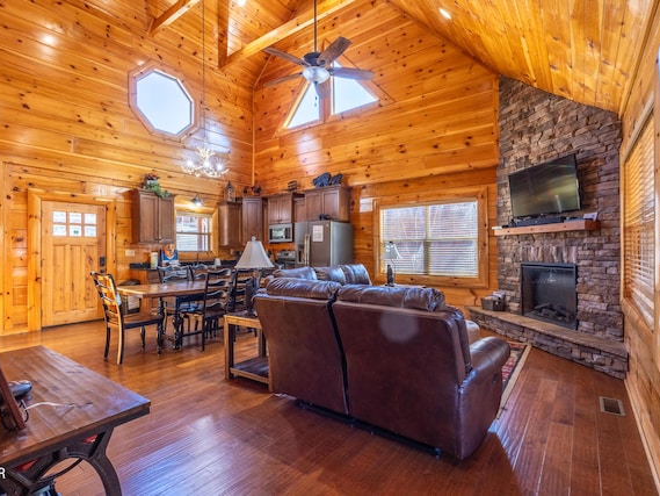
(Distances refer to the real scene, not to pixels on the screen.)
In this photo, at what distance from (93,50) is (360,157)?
16.3ft

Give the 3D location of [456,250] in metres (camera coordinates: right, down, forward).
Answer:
(2.13, 0.04, 5.90)

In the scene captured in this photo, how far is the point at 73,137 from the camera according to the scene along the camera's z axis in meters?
5.71

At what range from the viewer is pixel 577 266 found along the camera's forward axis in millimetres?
4135

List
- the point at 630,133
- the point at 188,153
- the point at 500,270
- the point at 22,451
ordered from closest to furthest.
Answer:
the point at 22,451 → the point at 630,133 → the point at 500,270 → the point at 188,153

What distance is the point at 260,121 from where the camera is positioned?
851 cm

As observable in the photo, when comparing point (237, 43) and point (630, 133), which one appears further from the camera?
point (237, 43)

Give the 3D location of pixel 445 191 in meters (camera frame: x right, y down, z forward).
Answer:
(1.97, -0.96, 5.94)

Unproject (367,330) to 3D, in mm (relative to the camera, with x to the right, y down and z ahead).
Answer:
(223, 496, 2093)

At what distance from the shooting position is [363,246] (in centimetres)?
695

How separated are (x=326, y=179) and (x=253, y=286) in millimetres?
3676

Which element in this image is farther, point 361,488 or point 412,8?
point 412,8

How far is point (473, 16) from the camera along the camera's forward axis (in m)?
3.92

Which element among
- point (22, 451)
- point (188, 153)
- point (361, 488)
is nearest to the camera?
point (22, 451)

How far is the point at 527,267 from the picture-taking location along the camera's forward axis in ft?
15.9

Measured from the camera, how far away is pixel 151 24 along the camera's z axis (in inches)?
253

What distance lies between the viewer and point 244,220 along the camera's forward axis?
7.96m

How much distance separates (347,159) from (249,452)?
19.2 feet

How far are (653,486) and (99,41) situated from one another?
846 cm

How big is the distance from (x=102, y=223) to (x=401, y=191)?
17.8 ft

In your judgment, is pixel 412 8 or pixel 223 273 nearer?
pixel 223 273

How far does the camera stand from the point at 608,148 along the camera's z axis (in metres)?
3.79

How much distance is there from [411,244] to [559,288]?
2456mm
